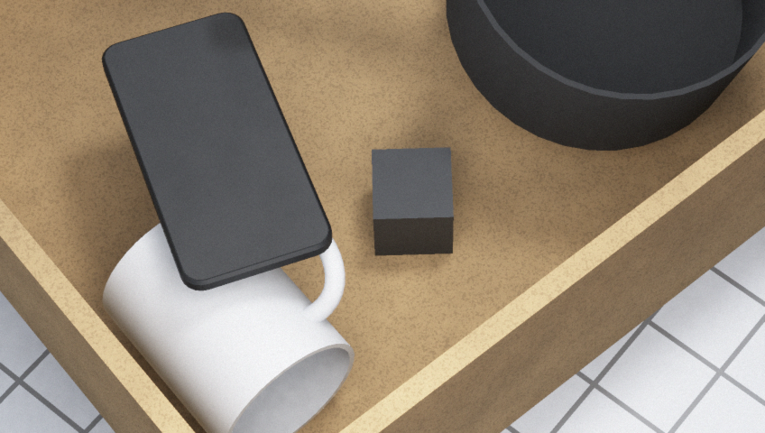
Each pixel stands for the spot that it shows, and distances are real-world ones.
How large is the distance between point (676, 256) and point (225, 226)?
228 mm

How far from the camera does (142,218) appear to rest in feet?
3.738

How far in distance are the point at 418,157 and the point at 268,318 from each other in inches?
5.44

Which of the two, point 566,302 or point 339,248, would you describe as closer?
point 566,302

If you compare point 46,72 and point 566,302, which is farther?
point 46,72

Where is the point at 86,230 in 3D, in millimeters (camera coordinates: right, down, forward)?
(-159, 8, 1137)

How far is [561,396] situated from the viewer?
1.089 metres

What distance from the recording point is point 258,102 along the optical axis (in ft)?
3.487

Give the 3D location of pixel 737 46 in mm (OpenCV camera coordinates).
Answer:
(192, -92, 1143)

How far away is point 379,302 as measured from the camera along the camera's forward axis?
3.651ft

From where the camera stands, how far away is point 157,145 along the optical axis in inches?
41.30

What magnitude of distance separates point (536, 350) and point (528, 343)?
0.059ft

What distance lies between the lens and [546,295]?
0.983m

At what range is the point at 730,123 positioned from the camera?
1.160m

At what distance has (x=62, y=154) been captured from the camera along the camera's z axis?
1.159 m

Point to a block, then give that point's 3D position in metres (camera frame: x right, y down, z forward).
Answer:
(412, 201), at (0.016, -0.008, 1.094)

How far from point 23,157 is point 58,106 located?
0.118 ft

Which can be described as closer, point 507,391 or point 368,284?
point 507,391
